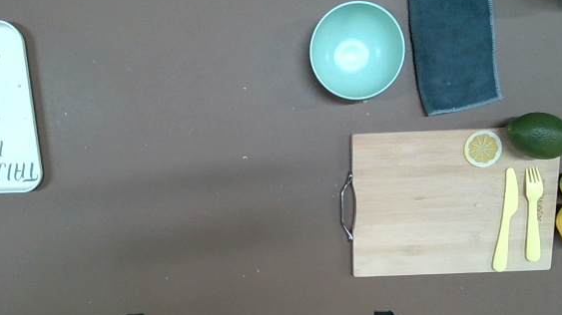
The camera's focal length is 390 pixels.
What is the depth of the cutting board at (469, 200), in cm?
62.7
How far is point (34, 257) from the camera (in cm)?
64.8
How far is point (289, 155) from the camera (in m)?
0.616
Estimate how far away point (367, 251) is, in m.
0.636
